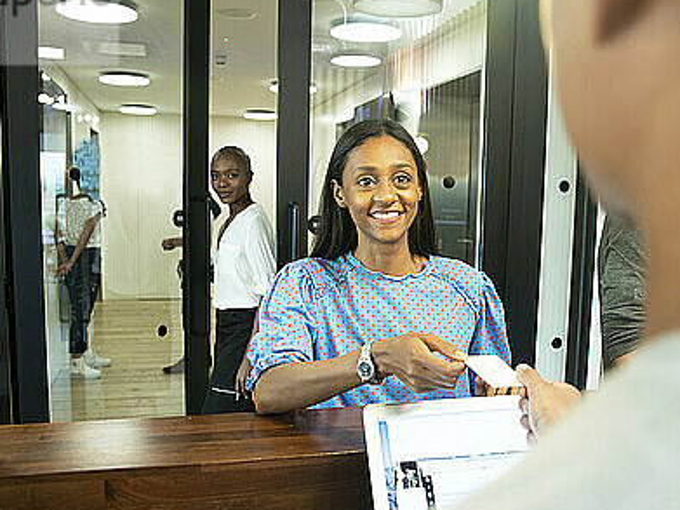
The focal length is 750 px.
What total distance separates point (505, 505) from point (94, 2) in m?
2.75

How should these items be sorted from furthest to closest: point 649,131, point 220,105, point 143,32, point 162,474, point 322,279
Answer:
point 220,105
point 143,32
point 322,279
point 162,474
point 649,131

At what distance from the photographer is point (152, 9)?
2832 millimetres

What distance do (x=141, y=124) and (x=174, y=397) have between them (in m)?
1.13

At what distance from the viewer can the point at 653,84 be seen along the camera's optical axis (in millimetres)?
277

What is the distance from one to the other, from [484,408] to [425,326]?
2.58 feet

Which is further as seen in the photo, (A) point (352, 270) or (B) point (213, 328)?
(B) point (213, 328)

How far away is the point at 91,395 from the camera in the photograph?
3.00 metres

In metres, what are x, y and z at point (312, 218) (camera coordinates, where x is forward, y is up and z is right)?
(2.76, 0.13, -0.10)

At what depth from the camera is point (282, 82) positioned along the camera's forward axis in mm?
2644

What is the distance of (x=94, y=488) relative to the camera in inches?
43.8

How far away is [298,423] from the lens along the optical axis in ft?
4.60

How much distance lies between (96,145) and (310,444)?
1.98 m

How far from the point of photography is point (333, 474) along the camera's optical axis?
121cm

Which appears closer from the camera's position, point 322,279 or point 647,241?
point 647,241

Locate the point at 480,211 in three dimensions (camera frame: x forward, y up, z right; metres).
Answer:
(2.89, 0.17, 0.54)

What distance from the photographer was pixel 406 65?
2807 millimetres

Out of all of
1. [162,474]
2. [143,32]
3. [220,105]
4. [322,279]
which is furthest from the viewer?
[220,105]

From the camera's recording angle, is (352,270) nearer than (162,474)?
No

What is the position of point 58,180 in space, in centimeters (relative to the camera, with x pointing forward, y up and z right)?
(264, 25, -96)

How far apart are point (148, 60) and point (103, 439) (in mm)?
1942

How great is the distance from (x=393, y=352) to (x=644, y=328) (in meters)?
1.26

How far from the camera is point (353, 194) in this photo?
6.62 ft
